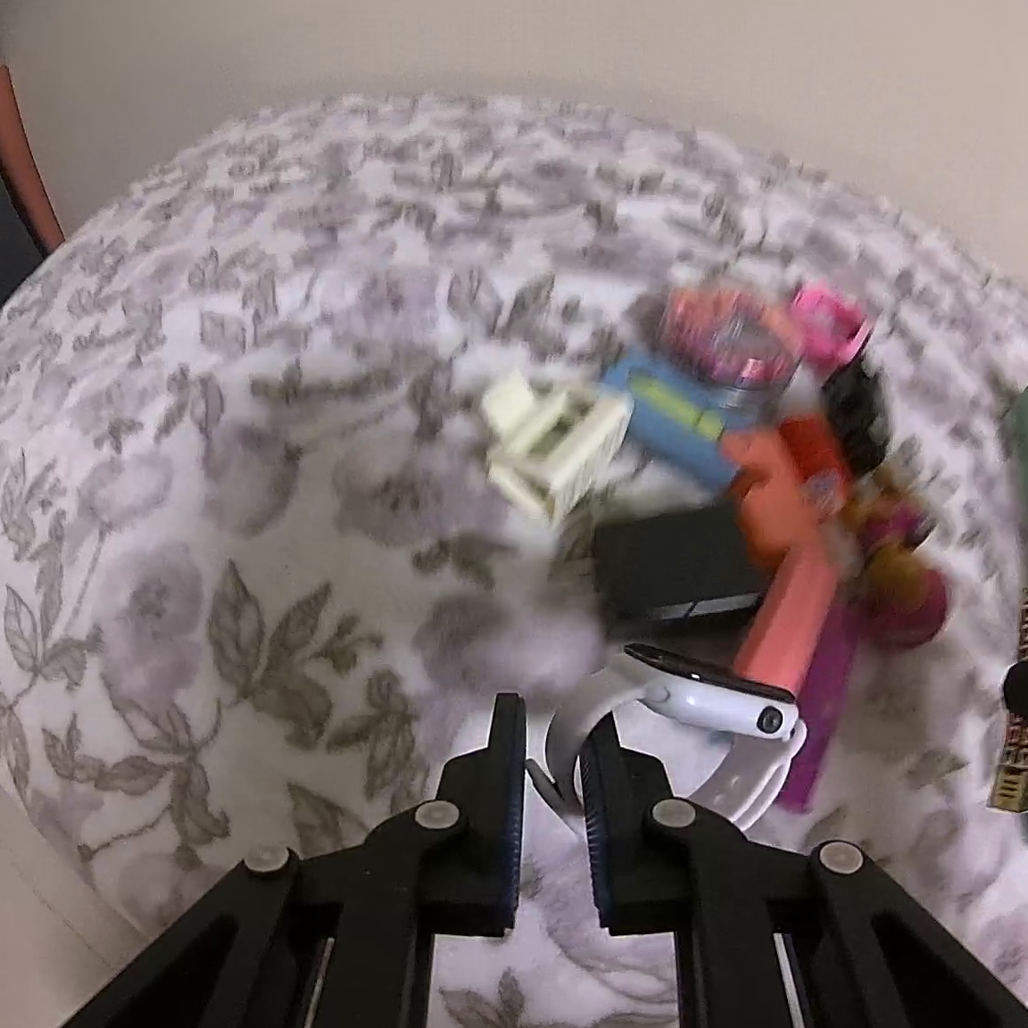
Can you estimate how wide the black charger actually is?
About 5.5 cm.
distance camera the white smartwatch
About 10.2 cm.
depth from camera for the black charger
About 17.8 cm.
